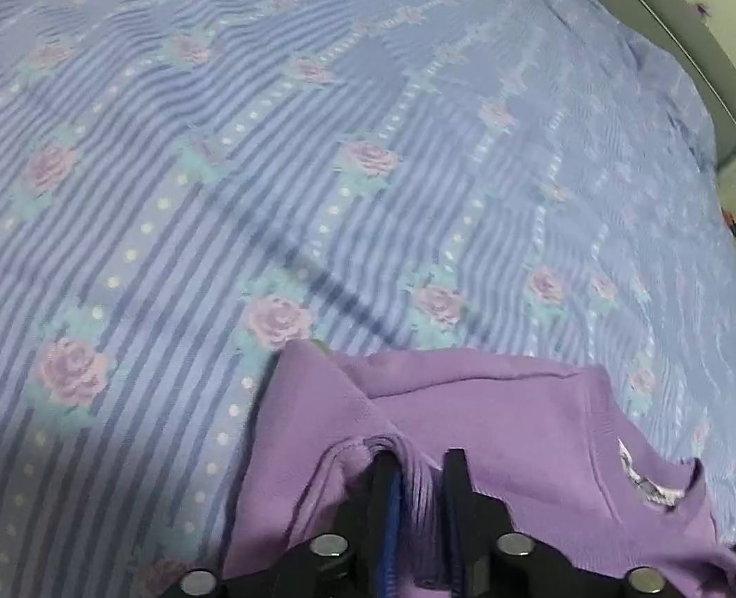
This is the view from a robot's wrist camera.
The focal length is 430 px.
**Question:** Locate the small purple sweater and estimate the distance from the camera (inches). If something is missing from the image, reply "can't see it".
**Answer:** (496, 412), 5.7 inches

